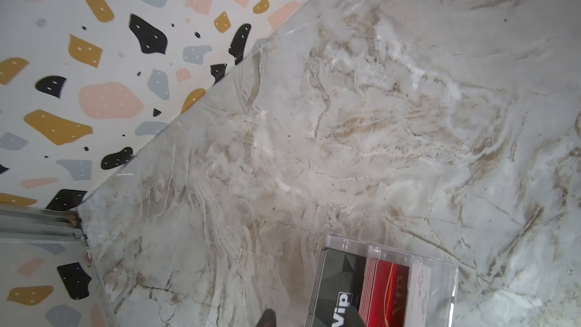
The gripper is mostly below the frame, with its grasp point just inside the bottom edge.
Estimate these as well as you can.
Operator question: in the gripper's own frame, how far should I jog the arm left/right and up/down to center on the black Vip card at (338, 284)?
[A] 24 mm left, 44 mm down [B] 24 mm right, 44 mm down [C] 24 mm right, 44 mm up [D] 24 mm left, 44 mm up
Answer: B
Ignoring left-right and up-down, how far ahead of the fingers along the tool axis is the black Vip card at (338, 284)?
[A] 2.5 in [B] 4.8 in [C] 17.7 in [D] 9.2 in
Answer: A
